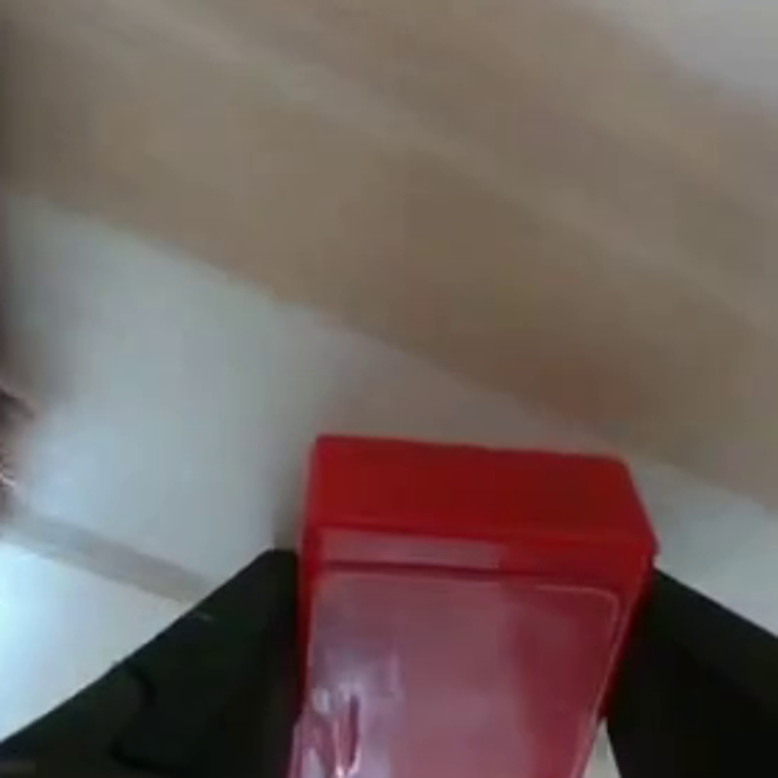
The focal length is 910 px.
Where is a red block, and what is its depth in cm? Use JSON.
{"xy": [477, 547], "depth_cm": 8.2}
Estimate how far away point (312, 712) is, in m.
0.090
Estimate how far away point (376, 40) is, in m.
0.081
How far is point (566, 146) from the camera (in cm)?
8.4
